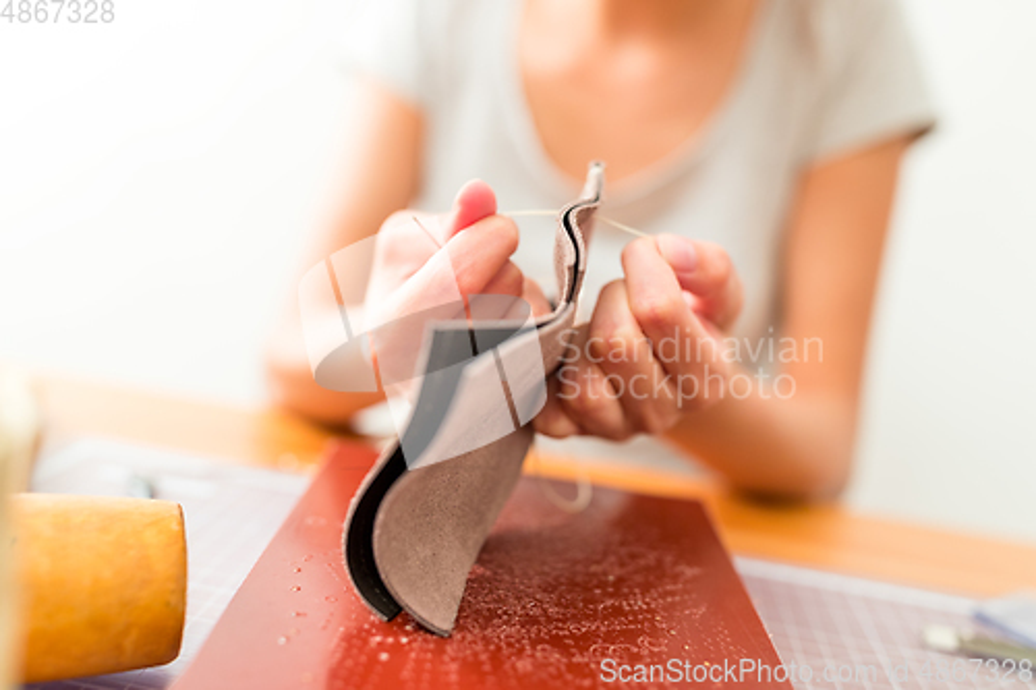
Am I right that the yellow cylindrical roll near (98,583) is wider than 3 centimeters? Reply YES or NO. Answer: YES
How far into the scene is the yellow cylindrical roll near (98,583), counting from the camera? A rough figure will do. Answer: It's about 35 centimeters away.
